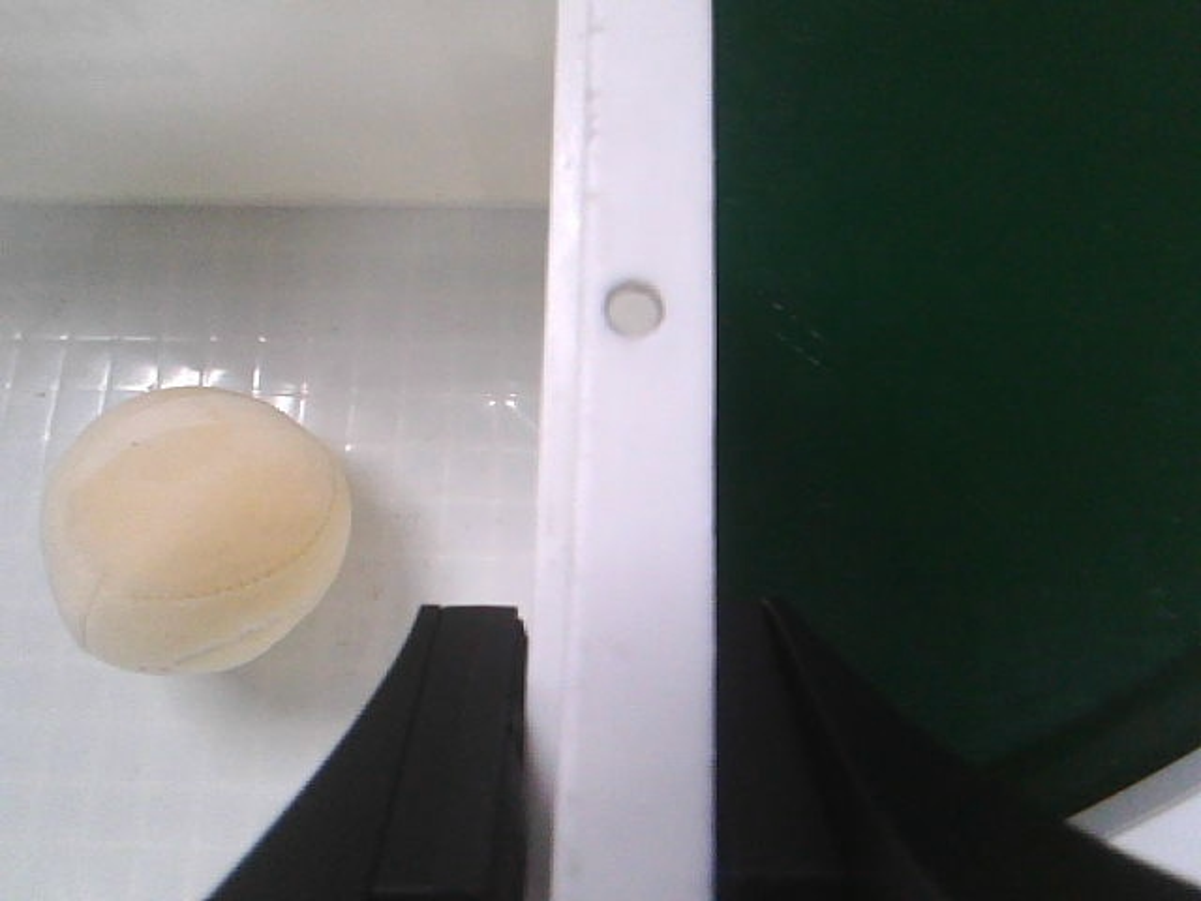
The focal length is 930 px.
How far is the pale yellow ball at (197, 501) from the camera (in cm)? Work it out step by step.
True size ≈ 8.2 cm
Edge pixels: (197, 387), (197, 672)
Apparent size = 672 − 387 = 285 px
Distance = focal length × true size / apparent size = 930 × 8.2 / 285 = 26.8 cm
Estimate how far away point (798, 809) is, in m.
0.080
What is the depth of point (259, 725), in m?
0.300
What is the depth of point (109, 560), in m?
0.243
